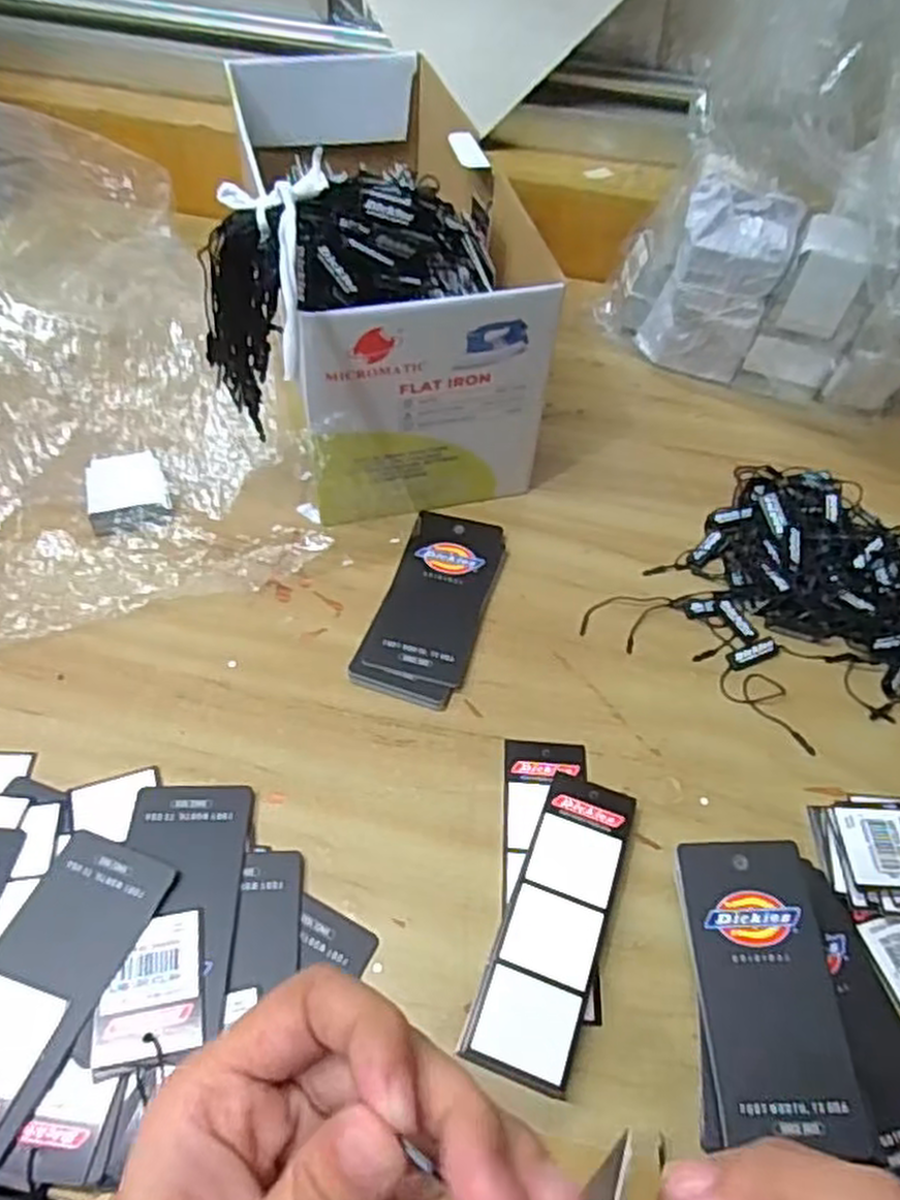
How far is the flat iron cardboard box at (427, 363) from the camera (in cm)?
48.0
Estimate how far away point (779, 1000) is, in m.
0.30
